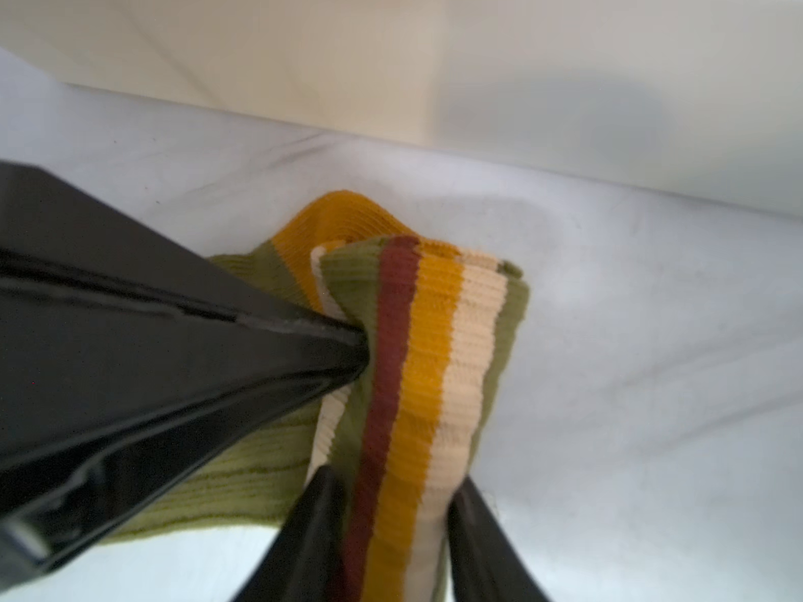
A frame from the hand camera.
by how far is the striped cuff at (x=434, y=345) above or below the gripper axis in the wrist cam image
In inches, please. 1.7 inches up.
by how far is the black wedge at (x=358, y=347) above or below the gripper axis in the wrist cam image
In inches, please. 1.3 inches up.
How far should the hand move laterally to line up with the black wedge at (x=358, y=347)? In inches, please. 0.3 inches to the left.
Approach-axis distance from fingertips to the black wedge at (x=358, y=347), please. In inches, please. 0.6 inches.
